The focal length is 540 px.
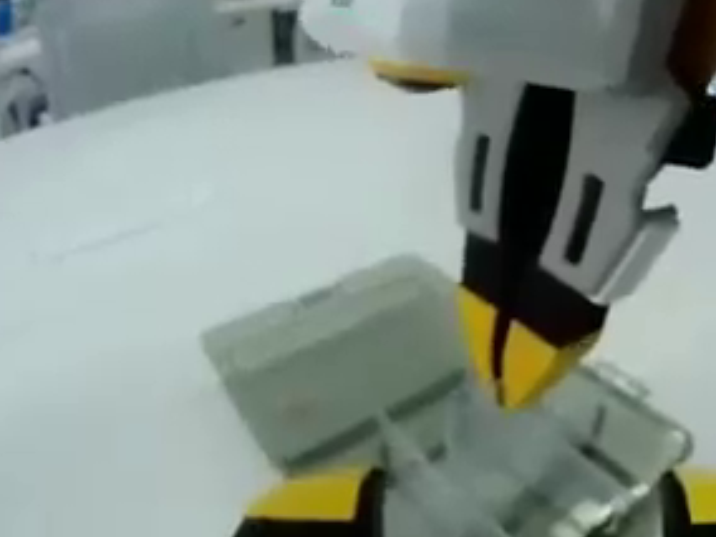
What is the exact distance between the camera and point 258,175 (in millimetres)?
631

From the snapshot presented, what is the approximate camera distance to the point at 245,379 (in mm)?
302

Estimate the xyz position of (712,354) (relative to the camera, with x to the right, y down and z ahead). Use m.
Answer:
(0.248, 0.065, 0.319)

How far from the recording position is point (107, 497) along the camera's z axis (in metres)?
0.270

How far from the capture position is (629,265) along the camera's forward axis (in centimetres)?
13.1

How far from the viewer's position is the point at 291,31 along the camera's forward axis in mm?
2763

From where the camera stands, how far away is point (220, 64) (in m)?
1.311

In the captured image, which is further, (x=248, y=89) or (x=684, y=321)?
(x=248, y=89)

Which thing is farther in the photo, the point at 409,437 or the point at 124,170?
the point at 124,170

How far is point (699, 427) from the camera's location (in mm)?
269

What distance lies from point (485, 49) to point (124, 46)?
131.3 cm

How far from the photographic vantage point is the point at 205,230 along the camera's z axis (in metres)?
0.524

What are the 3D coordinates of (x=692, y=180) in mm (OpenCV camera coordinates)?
(409, -111, 566)

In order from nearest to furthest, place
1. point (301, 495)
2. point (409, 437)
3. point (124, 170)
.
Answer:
point (301, 495), point (409, 437), point (124, 170)

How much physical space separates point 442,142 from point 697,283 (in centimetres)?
39.9

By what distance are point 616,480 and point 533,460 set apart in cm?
4.8

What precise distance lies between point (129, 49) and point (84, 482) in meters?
1.157
